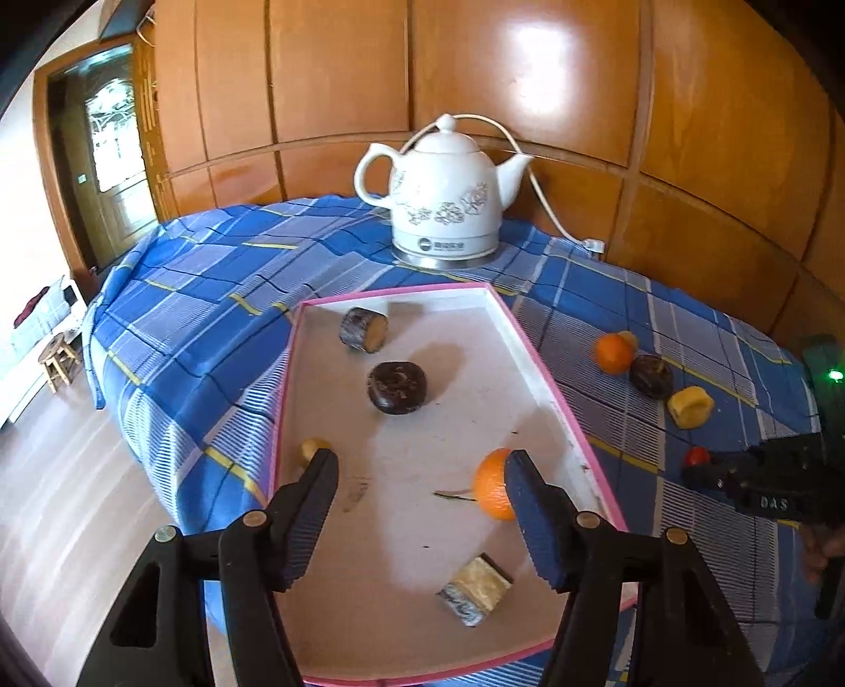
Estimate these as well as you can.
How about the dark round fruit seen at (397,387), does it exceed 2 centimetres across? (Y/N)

Y

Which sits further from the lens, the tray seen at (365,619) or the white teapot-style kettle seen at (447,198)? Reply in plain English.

Of the white teapot-style kettle seen at (447,198) and the tray seen at (365,619), the more distant from the viewpoint is the white teapot-style kettle.

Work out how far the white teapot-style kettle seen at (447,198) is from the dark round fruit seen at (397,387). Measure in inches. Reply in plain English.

Going straight from the white teapot-style kettle seen at (447,198) to the dark round fruit seen at (397,387) covers 9.6 inches.

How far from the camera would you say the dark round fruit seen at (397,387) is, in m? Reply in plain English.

From the viewpoint of this photo, the dark round fruit seen at (397,387) is 0.220 metres away.

